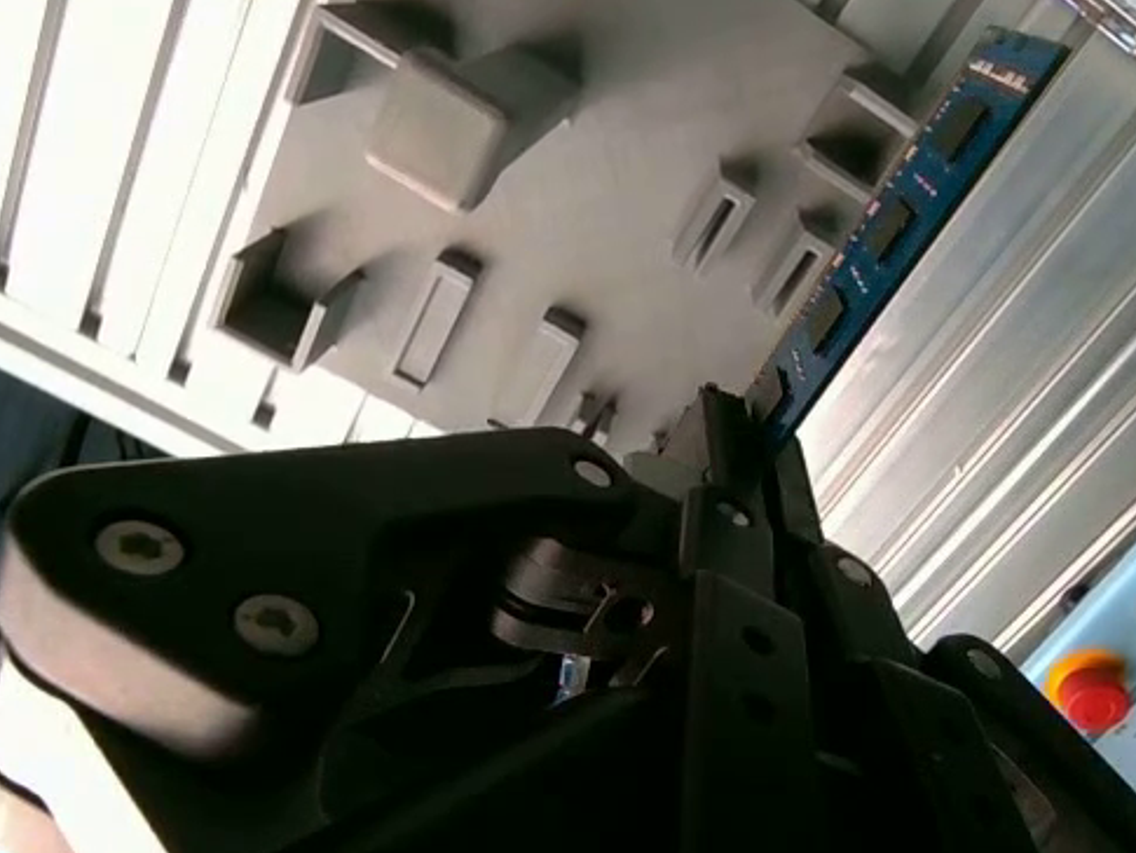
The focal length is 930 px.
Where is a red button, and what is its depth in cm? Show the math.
Position in the image: (1092, 694)
Endpoints: (1082, 668), (1107, 729)
Apparent span = √((1107 − 1082)² + (729 − 668)²) = 66 px
Real span ≈ 3.0 cm
Depth = focal length × real span ÷ apparent span = 930 × 3.0 ÷ 66 = 42.3 cm
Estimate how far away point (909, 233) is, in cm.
13.9
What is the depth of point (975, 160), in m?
0.132
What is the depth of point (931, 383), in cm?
39.0
